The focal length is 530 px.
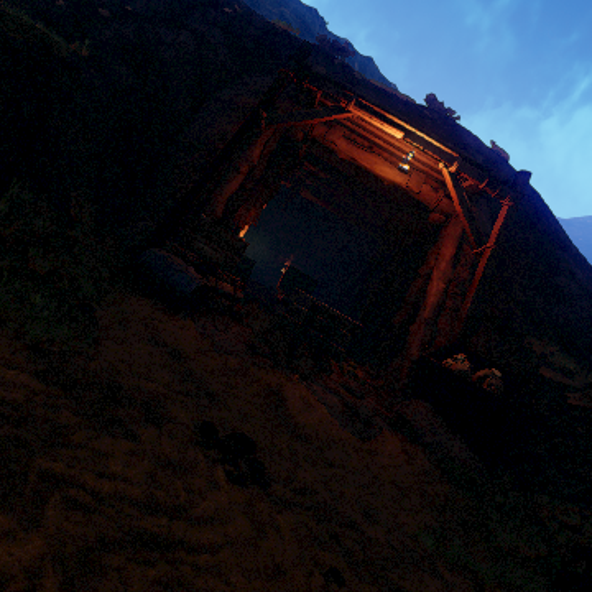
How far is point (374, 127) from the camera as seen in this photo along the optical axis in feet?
34.1

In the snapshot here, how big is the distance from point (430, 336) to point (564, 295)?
4.30 metres

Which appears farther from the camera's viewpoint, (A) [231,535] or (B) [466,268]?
(B) [466,268]

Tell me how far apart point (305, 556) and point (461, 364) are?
5.58 m

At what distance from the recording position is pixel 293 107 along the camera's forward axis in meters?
11.2

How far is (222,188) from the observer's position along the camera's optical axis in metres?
10.2

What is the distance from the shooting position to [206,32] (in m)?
12.5

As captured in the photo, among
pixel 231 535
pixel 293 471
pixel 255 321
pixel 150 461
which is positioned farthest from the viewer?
pixel 255 321

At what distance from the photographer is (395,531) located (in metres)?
4.62

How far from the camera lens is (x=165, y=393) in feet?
15.4

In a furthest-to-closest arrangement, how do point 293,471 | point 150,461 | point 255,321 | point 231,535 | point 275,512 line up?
point 255,321
point 293,471
point 275,512
point 150,461
point 231,535

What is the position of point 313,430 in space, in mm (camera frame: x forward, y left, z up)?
(6194, -212, -1444)

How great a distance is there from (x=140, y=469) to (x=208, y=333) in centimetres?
415

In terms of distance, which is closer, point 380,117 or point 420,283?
point 380,117

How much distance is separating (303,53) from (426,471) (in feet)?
23.1

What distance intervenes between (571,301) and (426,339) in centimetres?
445

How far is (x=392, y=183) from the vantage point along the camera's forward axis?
1158cm

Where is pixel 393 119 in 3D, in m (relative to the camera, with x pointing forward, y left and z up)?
(9.44, -1.86, 3.34)

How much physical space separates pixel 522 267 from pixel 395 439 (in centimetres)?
680

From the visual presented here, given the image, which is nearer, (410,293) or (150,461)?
(150,461)

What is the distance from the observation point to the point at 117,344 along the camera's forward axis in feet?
17.3

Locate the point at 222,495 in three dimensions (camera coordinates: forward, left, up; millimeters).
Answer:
(3442, 430, -1172)

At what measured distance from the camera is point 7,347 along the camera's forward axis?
3759mm
